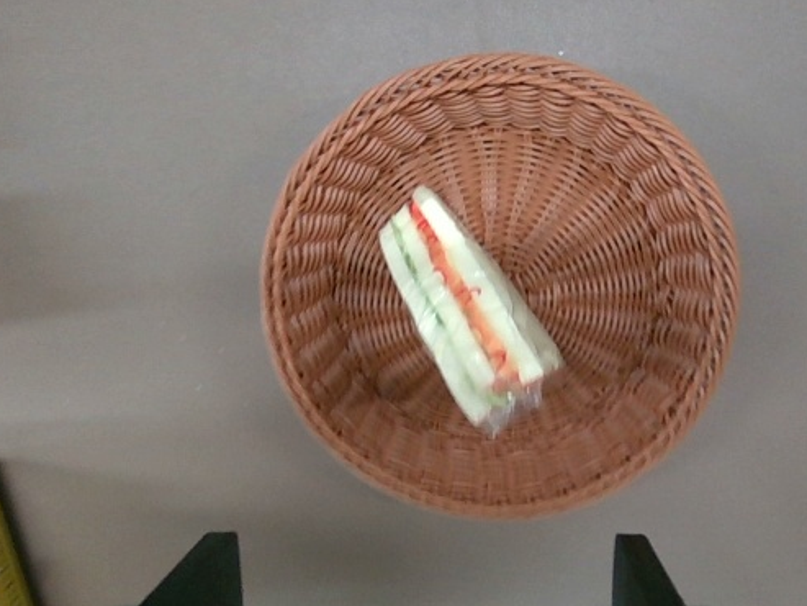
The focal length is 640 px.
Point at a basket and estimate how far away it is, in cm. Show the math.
Location: (575, 182)
Edge pixels: (264, 285), (737, 285)
Size in the image = 737 - 264 = 473 px
Real size ~ 28.6 cm
Depth = focal length * real size / size in the image = 640 * 28.6 / 473 = 38.7 cm
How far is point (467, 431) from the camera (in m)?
0.46
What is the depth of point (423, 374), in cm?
44.5
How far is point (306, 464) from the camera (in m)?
0.48
